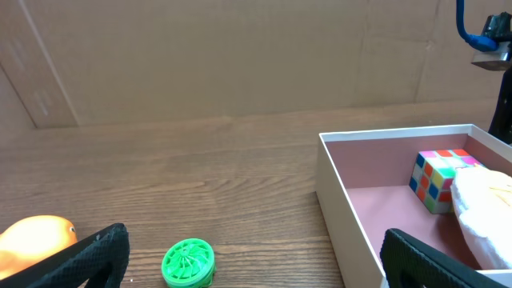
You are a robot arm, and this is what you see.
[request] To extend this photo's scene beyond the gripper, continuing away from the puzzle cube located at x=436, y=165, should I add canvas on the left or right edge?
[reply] Left.
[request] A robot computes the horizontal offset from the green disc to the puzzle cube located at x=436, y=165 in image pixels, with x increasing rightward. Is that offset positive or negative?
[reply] Positive.
